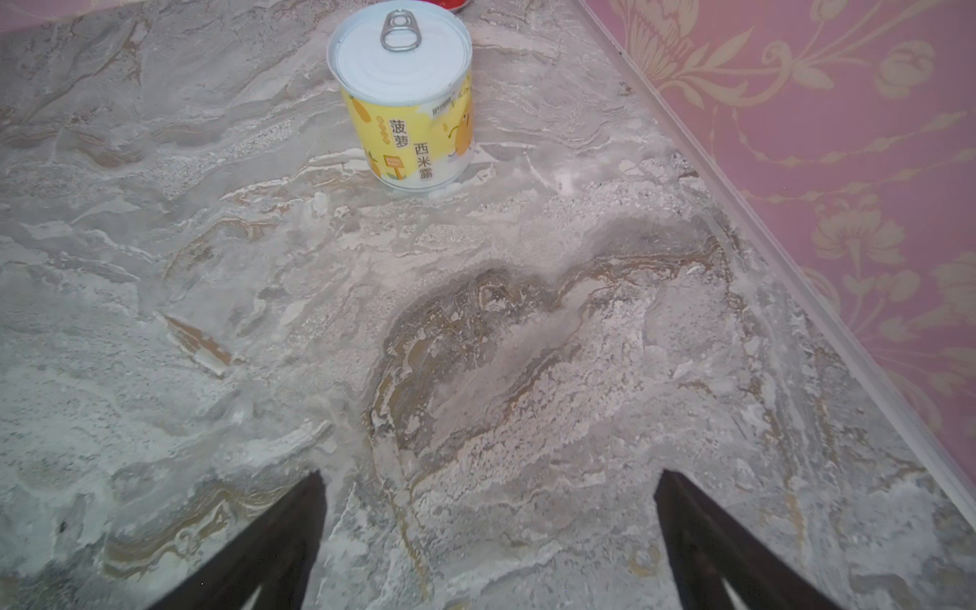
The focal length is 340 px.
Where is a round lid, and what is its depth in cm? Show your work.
Pixel: (401, 45)
Edges: (328, 52), (470, 52)
Apparent size = 470 − 328 = 142 px
True size ≈ 7.4 cm
Depth = focal length × true size / apparent size = 340 × 7.4 / 142 = 17.7 cm
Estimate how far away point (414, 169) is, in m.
0.204
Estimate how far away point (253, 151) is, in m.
0.231
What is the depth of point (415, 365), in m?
0.183
